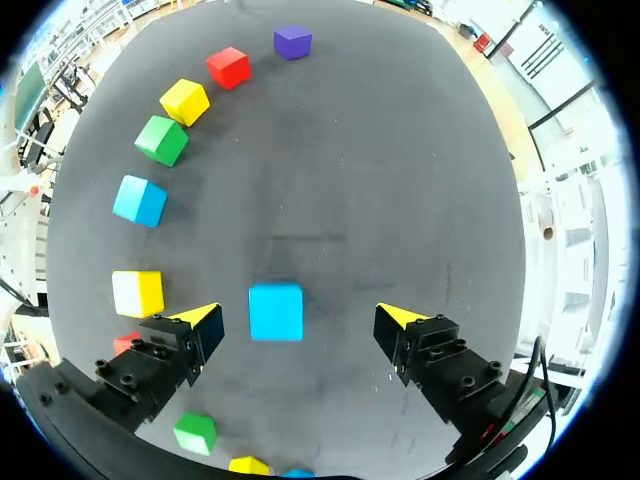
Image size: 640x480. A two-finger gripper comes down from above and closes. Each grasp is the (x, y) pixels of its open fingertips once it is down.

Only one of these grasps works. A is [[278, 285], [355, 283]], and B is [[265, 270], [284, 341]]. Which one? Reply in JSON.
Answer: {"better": "B", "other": "finger_hits_object"}

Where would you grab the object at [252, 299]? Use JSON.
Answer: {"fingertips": [[240, 306], [317, 306]]}

